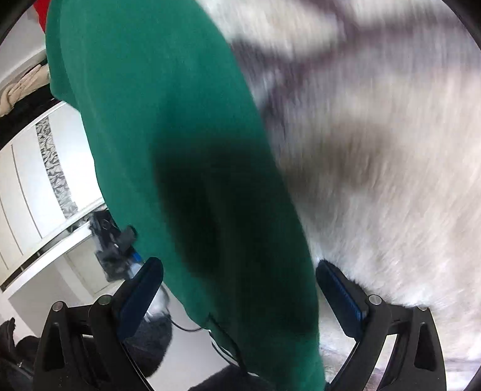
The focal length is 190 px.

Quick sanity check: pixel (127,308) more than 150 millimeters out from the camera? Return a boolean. False
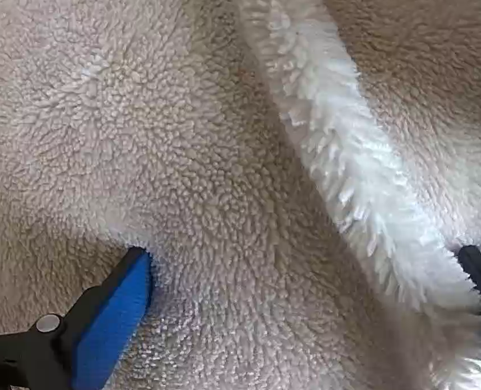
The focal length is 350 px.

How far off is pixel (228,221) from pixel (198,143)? 26 millimeters
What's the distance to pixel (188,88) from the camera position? 111 millimeters
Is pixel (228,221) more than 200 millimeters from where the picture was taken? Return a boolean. False
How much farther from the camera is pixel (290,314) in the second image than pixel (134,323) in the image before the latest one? 38 millimeters
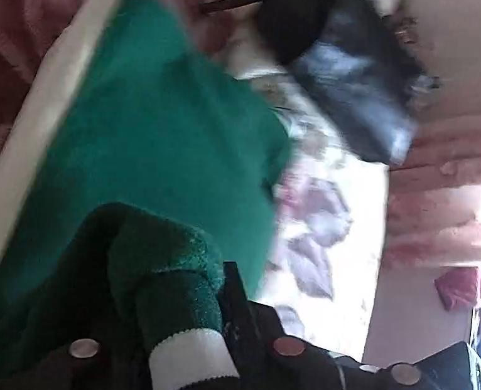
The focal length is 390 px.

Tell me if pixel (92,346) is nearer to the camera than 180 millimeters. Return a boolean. True
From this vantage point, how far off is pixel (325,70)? 364 millimeters
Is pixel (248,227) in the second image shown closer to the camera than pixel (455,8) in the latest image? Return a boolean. True
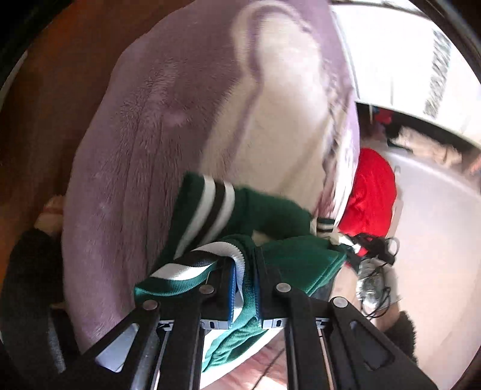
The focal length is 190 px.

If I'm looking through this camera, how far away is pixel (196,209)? 134 millimeters
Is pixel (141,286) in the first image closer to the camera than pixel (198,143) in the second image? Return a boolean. True
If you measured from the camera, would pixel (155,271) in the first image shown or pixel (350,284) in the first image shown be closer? Pixel (350,284) in the first image shown
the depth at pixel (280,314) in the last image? 61 millimeters
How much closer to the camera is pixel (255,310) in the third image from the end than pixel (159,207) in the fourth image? 38 millimeters
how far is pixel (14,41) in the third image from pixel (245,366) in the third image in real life 267 millimeters
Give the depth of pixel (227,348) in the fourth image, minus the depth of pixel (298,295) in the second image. 20 millimeters
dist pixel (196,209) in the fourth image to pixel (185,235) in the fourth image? 21 millimeters
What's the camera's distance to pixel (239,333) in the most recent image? 118 millimeters
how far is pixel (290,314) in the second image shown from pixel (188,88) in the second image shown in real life 79 millimeters
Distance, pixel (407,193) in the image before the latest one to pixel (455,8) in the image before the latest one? 759 millimeters
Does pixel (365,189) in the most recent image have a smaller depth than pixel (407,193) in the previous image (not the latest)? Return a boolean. True
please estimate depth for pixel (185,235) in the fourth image 132 millimeters
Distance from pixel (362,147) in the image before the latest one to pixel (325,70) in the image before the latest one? 145 millimeters
